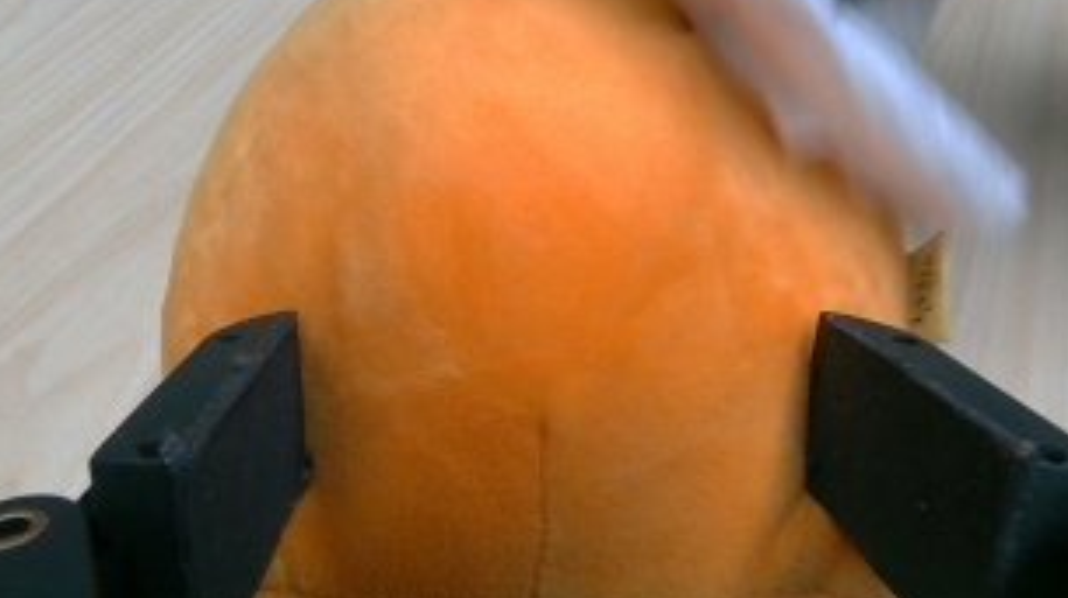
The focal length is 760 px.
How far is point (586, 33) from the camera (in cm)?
9.5
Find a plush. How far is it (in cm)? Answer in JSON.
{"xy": [505, 190], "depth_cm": 8.9}
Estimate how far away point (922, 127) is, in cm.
10.6
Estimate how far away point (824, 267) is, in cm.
9.4
